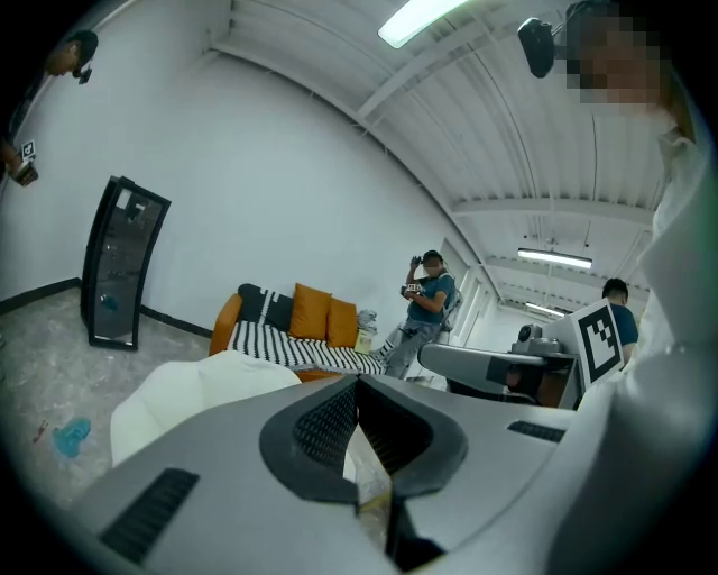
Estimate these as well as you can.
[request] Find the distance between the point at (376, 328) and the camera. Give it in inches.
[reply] around 78.0 in
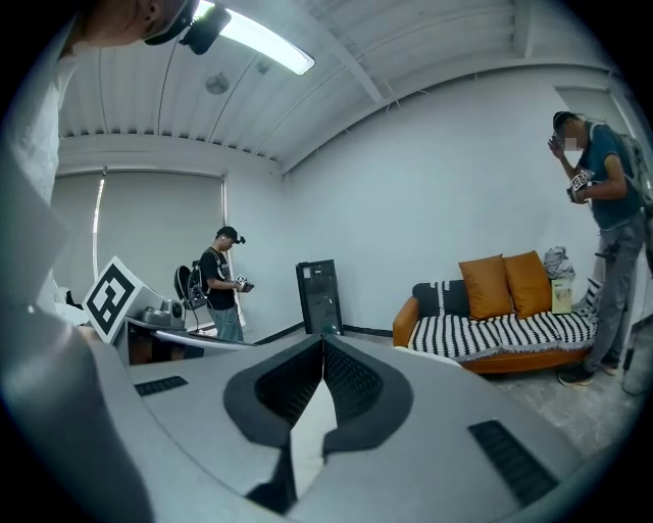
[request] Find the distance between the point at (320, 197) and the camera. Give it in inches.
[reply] around 85.5 in
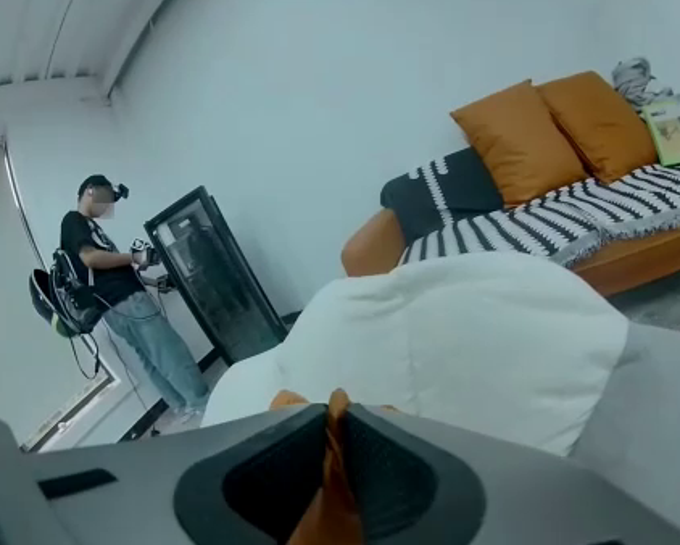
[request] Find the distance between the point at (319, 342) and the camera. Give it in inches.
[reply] around 13.0 in
